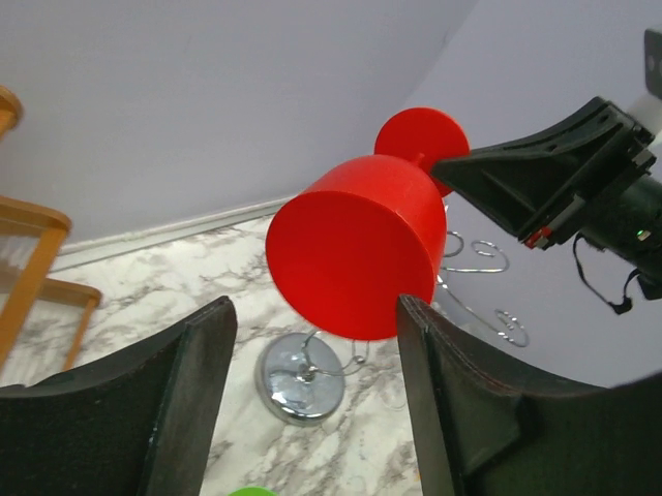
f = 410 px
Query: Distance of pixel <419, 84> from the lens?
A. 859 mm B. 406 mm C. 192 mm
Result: A
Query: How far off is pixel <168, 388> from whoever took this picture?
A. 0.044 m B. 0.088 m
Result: B
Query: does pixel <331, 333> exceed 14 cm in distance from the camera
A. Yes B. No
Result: A
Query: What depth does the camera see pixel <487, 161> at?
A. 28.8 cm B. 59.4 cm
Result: A
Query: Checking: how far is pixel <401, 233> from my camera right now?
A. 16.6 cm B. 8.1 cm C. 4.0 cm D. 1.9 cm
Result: A
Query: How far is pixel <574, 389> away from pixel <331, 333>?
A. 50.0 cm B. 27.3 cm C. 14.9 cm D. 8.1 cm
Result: C
